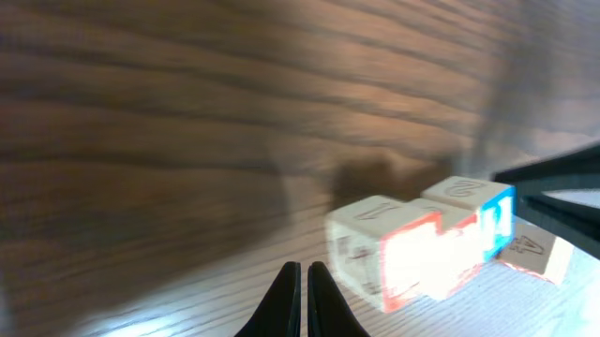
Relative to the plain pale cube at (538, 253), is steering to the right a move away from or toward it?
toward
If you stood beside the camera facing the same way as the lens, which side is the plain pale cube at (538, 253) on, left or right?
right
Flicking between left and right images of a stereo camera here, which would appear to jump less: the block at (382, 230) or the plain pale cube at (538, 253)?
the plain pale cube
